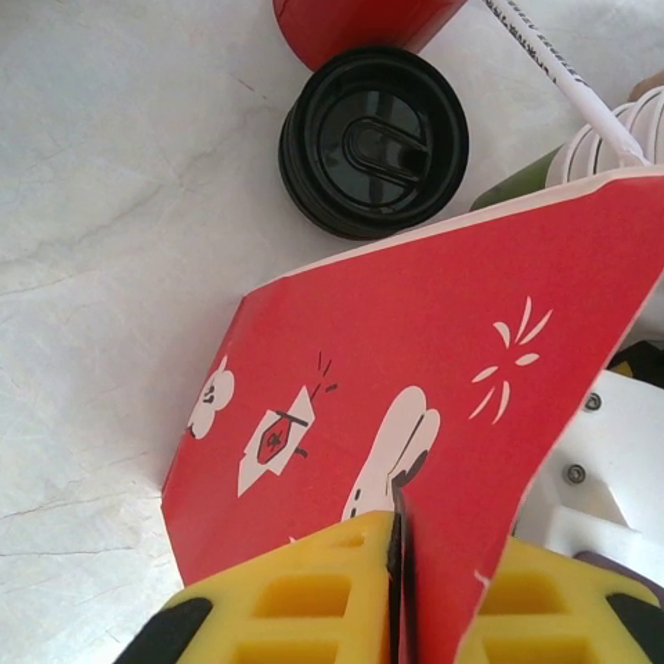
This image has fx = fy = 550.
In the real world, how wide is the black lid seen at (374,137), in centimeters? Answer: Roughly 9.8 cm
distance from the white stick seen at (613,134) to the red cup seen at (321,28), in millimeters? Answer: Roughly 190 mm
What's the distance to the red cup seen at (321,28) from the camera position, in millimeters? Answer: Roughly 281 mm
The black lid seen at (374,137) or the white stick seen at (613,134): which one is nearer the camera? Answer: The white stick
